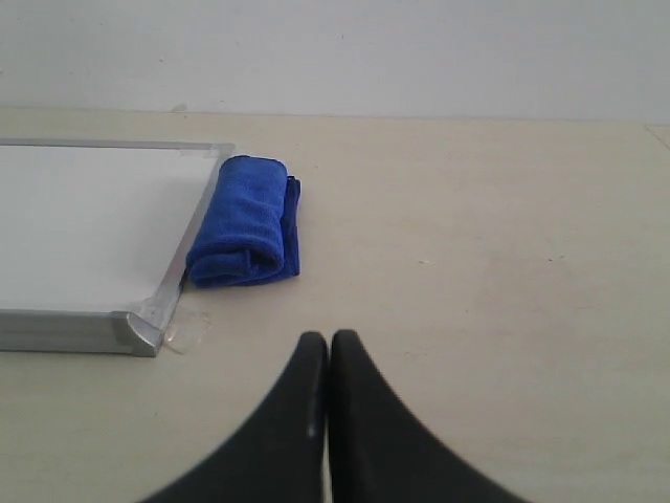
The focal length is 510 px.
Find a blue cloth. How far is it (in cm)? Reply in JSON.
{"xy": [243, 220], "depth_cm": 40.5}
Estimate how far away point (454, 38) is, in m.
0.596
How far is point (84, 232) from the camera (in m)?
0.451
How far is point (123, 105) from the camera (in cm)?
66.3
